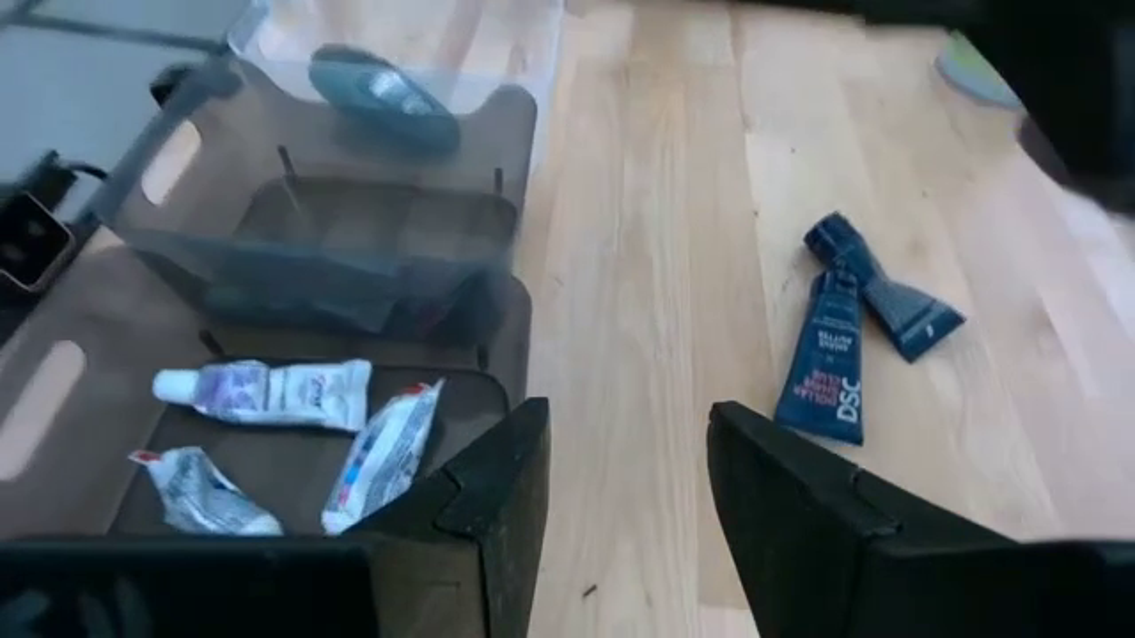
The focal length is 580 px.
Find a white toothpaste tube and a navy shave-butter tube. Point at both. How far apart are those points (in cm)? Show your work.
White toothpaste tube: pixel (250, 392), depth: about 27.9 cm
Navy shave-butter tube: pixel (919, 319), depth: about 34.2 cm
Gap in the image plane: about 36.8 cm
Depth gap = 34.2 - 27.9 = 6.3 cm
Straight-line distance = sqrt(gap in the image plane^2 + depth gap^2) = sqrt(36.8^2 + 6.3^2) = 37.3 cm
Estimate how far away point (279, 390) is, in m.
0.28
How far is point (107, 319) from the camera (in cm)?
25.8
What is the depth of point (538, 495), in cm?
8.9
